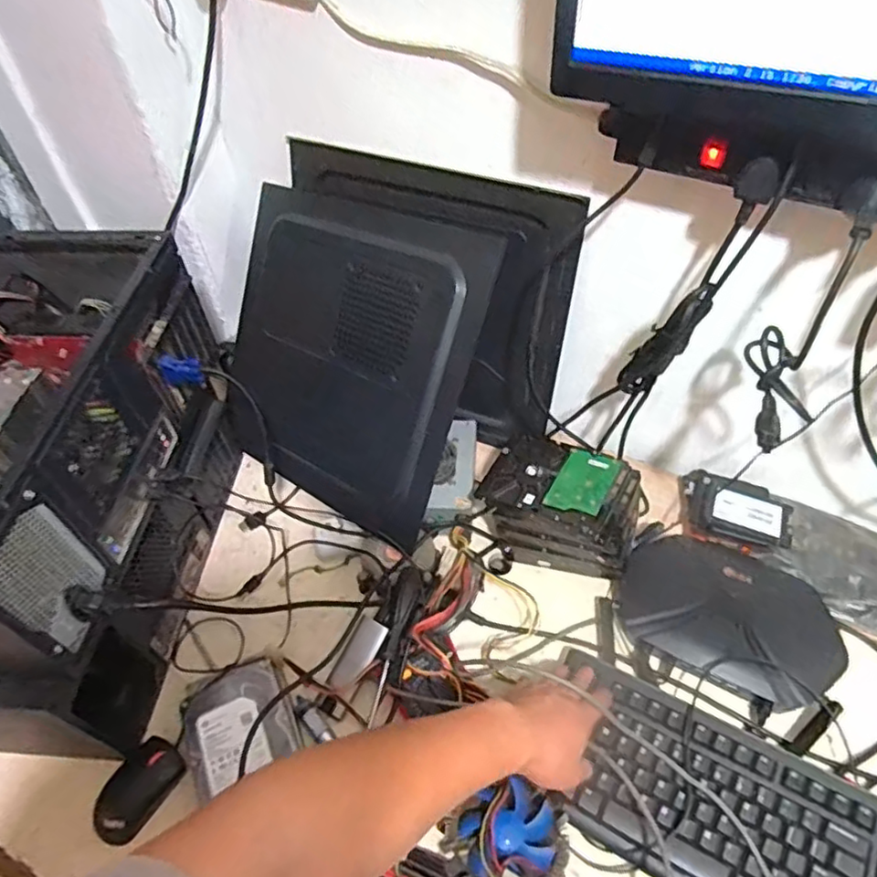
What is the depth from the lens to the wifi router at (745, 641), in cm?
71.0
